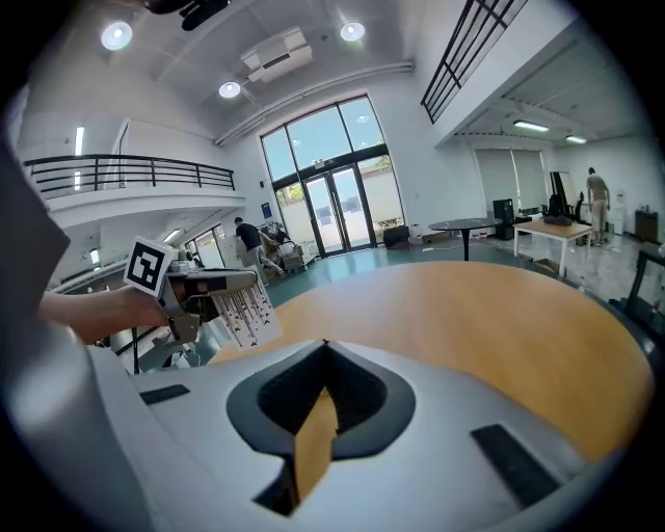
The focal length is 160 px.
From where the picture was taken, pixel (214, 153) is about 3.4 m away.
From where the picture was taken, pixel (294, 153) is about 3.7 m away.
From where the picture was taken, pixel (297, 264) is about 3.8 m away.
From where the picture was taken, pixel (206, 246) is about 5.2 m away.
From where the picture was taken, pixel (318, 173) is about 3.8 m away.
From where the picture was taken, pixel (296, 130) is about 3.5 m away.
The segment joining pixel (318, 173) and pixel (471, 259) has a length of 3.9 m.
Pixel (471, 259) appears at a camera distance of 2.0 m.
